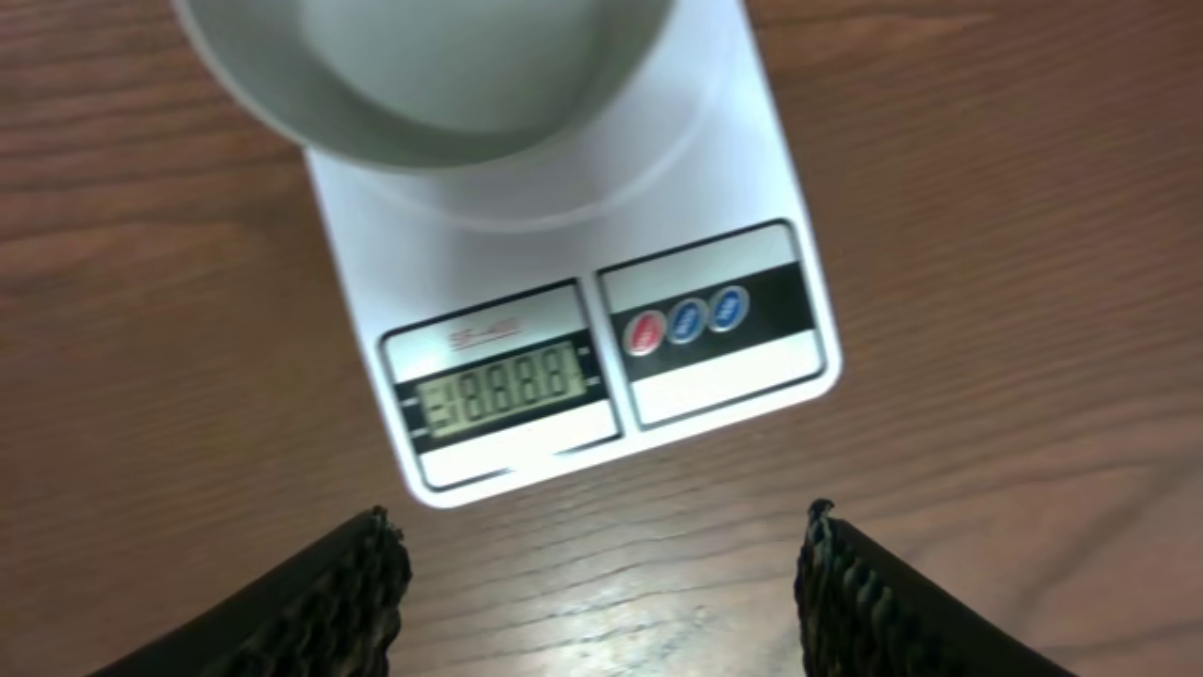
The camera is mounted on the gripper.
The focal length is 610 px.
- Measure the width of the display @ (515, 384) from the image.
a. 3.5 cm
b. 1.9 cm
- b. 1.9 cm
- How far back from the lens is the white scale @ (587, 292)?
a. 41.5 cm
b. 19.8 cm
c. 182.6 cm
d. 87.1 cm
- b. 19.8 cm
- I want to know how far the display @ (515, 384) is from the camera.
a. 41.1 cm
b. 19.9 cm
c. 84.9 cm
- b. 19.9 cm
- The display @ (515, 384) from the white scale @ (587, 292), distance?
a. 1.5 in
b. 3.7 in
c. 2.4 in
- a. 1.5 in
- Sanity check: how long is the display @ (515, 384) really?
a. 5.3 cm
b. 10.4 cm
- a. 5.3 cm
